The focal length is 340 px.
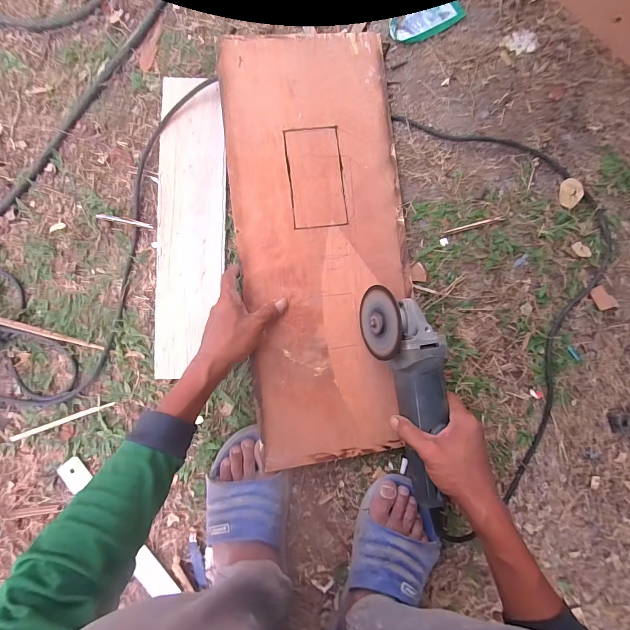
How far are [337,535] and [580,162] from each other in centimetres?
67.0

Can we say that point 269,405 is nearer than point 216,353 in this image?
No

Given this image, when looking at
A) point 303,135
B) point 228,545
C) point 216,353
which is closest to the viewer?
point 216,353

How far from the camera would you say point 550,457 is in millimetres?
508

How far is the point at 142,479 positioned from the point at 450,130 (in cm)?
61.2

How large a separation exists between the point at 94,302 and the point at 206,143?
294mm

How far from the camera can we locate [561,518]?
1.646ft

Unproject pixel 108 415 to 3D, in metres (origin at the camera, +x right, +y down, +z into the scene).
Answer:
(-0.310, 0.151, 0.504)

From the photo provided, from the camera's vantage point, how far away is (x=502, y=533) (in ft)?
1.132

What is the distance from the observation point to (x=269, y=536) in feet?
1.450

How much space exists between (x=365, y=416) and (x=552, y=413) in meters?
0.286

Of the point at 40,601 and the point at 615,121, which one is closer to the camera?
the point at 40,601

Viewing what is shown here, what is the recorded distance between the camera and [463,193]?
0.511 m

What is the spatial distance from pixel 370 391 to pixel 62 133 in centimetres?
60.7

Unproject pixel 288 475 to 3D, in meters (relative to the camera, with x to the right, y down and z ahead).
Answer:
(-0.038, 0.232, 0.485)

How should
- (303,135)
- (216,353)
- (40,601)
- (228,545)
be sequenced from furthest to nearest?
(303,135), (228,545), (216,353), (40,601)

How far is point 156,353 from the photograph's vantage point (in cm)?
49.8

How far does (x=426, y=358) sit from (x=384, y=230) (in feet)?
0.652

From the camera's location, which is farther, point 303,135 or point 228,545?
point 303,135

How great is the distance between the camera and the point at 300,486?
1.646 ft

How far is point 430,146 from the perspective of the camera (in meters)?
0.514

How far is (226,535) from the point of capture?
0.446 meters

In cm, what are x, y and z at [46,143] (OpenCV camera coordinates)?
(-41.4, -26.5, 51.6)
